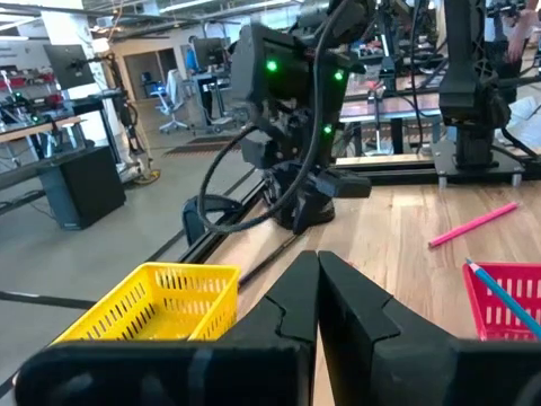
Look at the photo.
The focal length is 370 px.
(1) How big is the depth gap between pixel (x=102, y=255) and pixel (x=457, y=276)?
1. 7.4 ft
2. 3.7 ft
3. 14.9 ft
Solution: 1
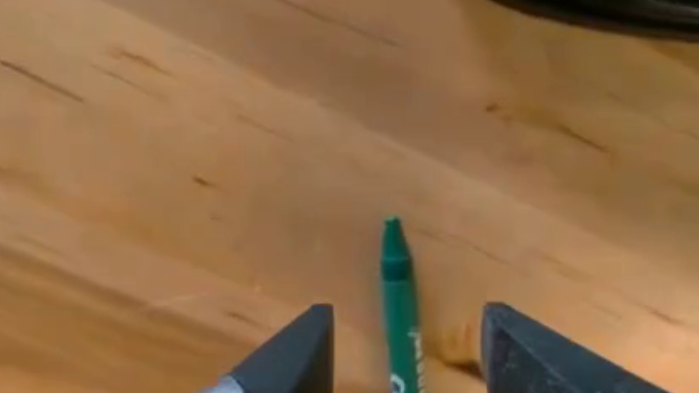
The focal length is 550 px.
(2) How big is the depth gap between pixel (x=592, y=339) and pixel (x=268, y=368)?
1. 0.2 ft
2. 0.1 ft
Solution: 1
